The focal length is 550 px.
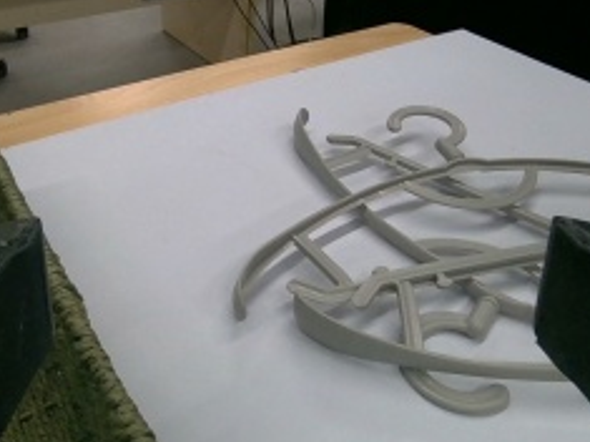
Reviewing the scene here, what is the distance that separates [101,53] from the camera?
1920 millimetres

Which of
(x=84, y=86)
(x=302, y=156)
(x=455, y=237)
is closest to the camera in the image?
(x=455, y=237)

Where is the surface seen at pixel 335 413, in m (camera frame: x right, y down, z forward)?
(0.020, 0.097, 0.282)

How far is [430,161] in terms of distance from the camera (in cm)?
47.9

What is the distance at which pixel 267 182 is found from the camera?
42.8cm

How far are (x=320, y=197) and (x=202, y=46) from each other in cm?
171.7

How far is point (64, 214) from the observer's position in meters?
0.371

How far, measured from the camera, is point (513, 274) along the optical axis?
0.377 m

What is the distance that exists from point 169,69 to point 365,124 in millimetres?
1523

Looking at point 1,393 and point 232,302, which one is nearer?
point 1,393

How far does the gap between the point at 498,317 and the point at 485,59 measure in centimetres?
42.1

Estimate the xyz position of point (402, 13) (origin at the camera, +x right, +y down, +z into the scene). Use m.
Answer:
(0.274, -0.533, 1.422)

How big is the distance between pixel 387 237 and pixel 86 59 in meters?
1.805

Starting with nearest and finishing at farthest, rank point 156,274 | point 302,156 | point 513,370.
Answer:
1. point 513,370
2. point 156,274
3. point 302,156

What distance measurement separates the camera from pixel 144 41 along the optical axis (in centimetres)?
204.6

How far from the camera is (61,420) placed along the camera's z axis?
0.248 meters

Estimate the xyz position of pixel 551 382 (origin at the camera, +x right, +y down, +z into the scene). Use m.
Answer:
(0.138, 0.088, 0.314)

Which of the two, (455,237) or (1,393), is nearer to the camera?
(1,393)

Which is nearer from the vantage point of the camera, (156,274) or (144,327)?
(144,327)

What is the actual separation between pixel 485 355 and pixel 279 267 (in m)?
0.131

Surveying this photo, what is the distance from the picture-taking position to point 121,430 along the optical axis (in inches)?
5.36

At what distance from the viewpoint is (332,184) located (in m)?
0.426

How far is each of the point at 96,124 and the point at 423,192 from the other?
0.295 m
